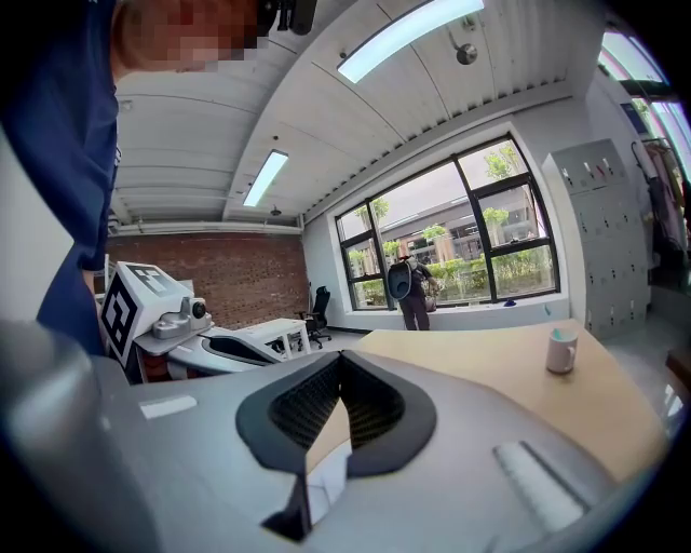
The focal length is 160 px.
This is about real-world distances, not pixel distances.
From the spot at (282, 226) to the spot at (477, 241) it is 346 cm.
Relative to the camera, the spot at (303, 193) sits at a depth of 246 cm.
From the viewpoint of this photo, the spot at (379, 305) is 306 cm away.
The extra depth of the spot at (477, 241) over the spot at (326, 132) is 39 cm.
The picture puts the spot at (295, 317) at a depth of 353 cm.
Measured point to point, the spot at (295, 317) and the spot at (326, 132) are 341 cm apart.
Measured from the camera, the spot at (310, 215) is 312 cm away.
